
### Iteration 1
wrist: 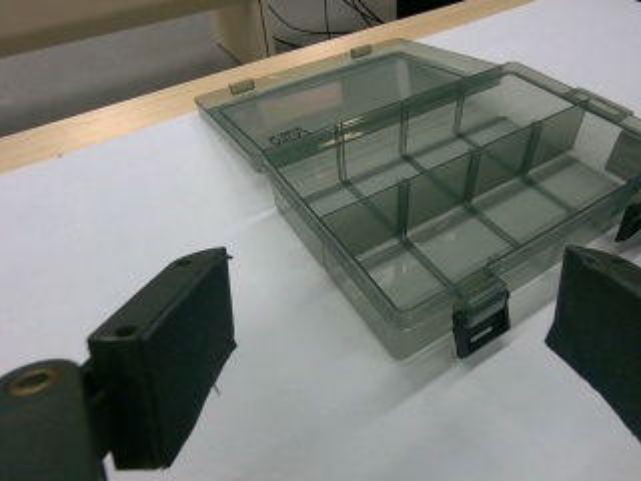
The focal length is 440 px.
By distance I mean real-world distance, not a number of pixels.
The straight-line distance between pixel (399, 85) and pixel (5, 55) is 56.5 inches.
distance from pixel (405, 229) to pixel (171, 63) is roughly 81.3 inches
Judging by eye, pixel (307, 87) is 14.3 inches from the camera.
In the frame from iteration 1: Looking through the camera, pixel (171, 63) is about 79.2 inches away.
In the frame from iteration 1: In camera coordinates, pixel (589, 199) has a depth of 9.9 inches.

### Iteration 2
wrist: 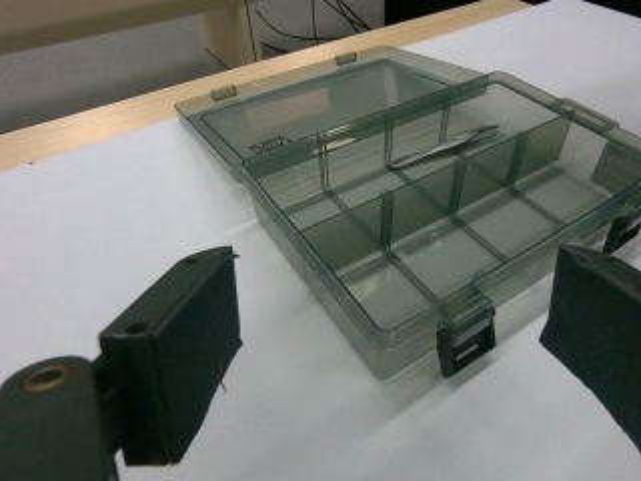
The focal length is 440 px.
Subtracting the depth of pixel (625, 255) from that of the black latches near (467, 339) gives -2.2 inches.
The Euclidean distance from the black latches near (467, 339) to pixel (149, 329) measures 5.4 inches.
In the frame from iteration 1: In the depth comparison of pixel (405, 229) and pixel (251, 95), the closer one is pixel (405, 229).
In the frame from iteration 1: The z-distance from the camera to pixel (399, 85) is 14.3 inches.
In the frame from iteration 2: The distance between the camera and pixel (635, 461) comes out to 6.2 inches.
